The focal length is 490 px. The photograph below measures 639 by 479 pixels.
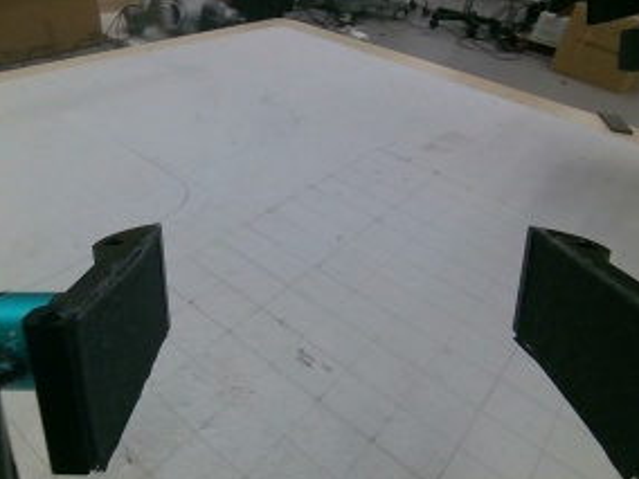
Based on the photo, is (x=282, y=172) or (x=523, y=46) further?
(x=523, y=46)

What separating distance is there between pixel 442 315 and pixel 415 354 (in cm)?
2.9

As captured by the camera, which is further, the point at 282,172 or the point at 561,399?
the point at 282,172

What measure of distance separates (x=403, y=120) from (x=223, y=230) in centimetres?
20.9

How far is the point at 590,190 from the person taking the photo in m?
0.35

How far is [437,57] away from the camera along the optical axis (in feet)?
9.16

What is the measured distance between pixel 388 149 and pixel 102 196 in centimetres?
19.7

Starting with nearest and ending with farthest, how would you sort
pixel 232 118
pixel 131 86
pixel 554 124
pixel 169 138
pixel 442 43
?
1. pixel 169 138
2. pixel 232 118
3. pixel 131 86
4. pixel 554 124
5. pixel 442 43

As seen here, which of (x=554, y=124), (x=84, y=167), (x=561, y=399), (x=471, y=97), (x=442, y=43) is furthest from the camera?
(x=442, y=43)

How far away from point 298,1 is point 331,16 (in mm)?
366

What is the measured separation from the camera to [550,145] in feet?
1.31

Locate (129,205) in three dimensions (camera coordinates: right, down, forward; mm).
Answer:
(-104, -18, 261)

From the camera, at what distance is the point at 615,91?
261.1cm

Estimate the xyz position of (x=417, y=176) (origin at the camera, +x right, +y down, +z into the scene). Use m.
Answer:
(0.065, -0.042, 0.328)

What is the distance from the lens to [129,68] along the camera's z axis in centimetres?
42.1

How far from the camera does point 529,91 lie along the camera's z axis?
2.51 meters

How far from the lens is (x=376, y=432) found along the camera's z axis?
17.5 centimetres

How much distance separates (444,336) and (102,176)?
210mm

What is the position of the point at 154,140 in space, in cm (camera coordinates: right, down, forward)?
(-11.2, -6.7, 32.1)

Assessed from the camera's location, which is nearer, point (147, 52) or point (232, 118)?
point (232, 118)

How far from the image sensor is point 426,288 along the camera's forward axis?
240mm

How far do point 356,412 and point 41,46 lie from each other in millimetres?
2422

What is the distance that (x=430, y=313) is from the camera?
227 mm
